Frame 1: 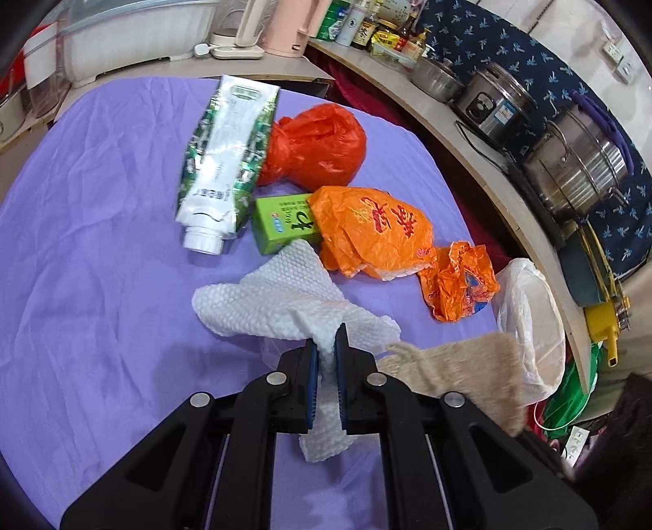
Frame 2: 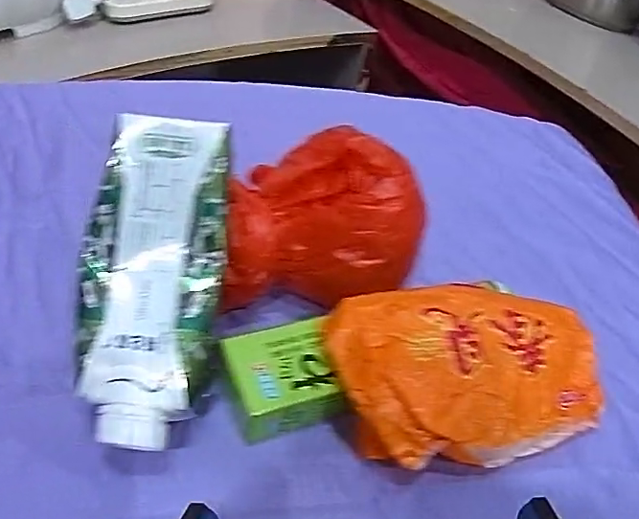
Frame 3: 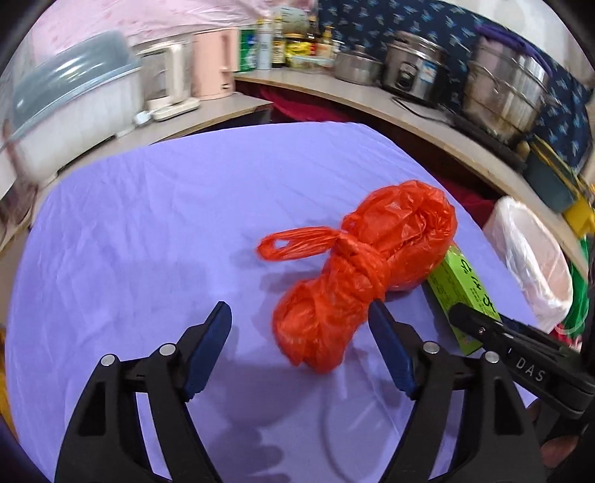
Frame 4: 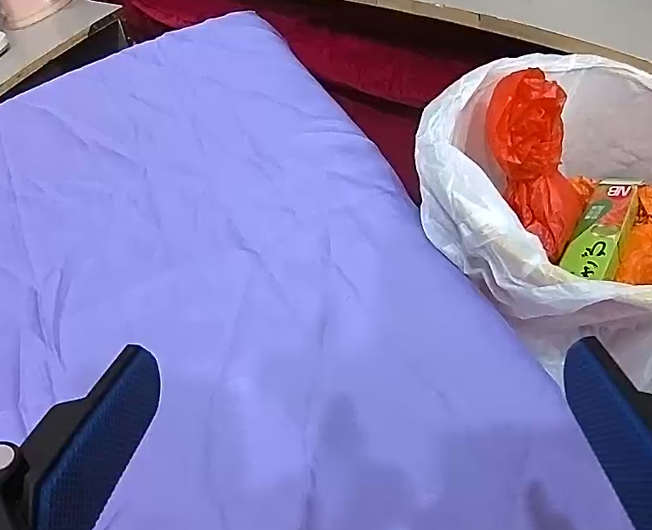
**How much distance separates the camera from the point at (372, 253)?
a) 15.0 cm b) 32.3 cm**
b)

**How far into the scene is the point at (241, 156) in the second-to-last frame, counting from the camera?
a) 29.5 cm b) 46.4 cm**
a)

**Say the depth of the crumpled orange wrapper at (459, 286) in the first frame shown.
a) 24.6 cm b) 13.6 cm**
a)

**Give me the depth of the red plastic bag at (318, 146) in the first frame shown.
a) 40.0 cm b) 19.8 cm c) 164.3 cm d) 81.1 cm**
b)

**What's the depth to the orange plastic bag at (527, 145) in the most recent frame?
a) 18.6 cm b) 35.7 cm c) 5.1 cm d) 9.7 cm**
b)

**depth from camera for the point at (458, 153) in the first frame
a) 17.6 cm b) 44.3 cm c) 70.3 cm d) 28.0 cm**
b)

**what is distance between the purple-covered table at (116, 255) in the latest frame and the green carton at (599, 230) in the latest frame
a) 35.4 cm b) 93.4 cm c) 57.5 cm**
a)

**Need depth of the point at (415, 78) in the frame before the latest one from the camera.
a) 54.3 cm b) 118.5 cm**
a)

